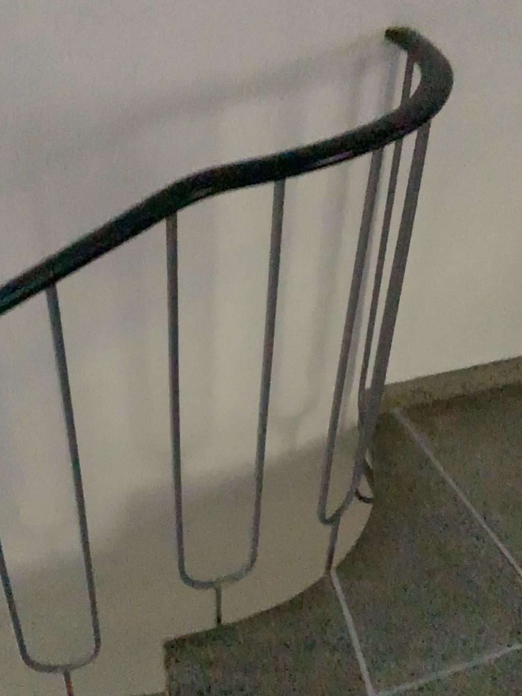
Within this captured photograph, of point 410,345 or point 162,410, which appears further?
point 410,345

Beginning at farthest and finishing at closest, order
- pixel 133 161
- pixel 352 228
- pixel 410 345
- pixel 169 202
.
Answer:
pixel 410 345, pixel 352 228, pixel 133 161, pixel 169 202

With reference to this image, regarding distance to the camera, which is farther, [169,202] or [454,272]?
[454,272]

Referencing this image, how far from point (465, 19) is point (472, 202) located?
0.39 meters

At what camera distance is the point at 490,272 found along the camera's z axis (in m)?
1.88

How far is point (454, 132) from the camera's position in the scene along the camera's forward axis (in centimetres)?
162

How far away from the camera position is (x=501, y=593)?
5.11 ft

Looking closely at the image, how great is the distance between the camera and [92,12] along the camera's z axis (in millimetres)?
1243

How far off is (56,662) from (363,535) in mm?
908

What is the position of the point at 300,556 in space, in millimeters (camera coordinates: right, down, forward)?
(113, 592, 2195)

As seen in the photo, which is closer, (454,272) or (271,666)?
(271,666)

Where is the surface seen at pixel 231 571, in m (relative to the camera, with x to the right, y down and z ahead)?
(-0.08, 0.60, 2.07)

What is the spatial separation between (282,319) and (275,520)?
0.67m

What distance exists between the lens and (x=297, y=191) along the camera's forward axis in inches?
63.0

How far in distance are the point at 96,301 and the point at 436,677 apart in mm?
961

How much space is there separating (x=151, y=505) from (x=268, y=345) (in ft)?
2.98

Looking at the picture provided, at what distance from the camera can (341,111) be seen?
4.85 ft

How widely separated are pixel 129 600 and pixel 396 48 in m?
1.53

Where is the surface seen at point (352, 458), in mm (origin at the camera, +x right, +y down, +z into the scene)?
(213, 258, 1821)

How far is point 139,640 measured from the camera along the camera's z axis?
2.21 m

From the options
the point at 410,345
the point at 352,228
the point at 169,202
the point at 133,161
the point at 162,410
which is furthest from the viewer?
the point at 410,345

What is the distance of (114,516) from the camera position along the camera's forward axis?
6.26 feet

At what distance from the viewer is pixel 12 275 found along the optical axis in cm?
142
